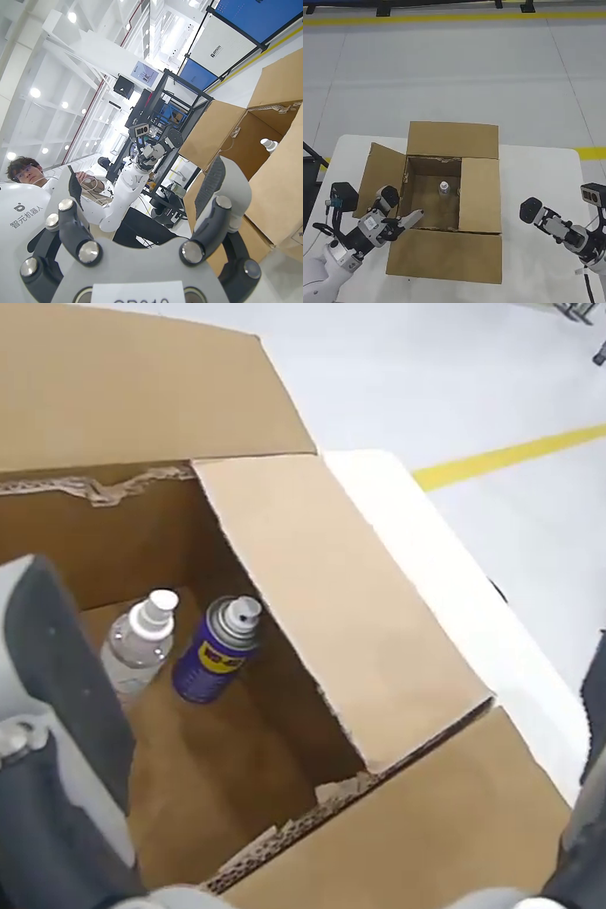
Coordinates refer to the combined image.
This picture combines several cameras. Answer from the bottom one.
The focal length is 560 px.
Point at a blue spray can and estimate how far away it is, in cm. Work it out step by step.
Position in the image: (217, 657)
Opposite edges: (194, 635), (244, 663)
Apparent size = sqrt((244 - 194)**2 + (663 - 635)**2) = 57 px
Actual size ~ 4.0 cm
Distance = focal length * actual size / apparent size = 560 * 4.0 / 57 = 39.3 cm
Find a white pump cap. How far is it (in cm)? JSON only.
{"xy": [160, 604], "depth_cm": 32.2}
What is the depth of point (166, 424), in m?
0.370
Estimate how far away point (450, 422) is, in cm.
253.0
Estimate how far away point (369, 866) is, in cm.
26.5
